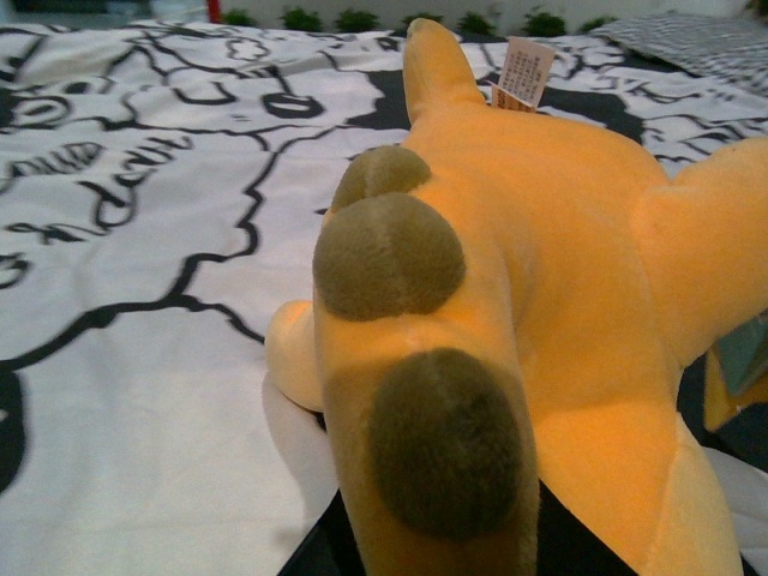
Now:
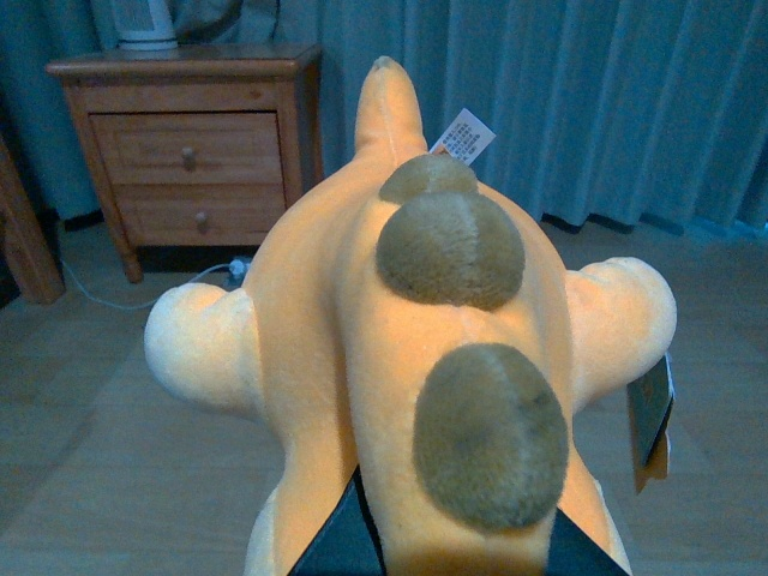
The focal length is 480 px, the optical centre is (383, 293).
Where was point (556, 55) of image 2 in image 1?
hidden
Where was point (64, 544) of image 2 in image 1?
out of view
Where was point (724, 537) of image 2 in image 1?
out of view
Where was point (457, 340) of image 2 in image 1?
moved
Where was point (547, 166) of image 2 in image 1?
hidden
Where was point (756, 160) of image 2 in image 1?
out of view
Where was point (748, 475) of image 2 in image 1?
out of view
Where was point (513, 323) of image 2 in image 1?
moved
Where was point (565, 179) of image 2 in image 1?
hidden
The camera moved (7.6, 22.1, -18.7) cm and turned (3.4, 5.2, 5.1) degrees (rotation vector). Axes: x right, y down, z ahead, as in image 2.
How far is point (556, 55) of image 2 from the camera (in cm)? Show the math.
Match in image 1: hidden, so can't triangulate
Depth by eye: about 122.7 cm
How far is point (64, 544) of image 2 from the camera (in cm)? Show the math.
Match in image 1: out of view, so can't triangulate
Depth by eye: about 62.7 cm
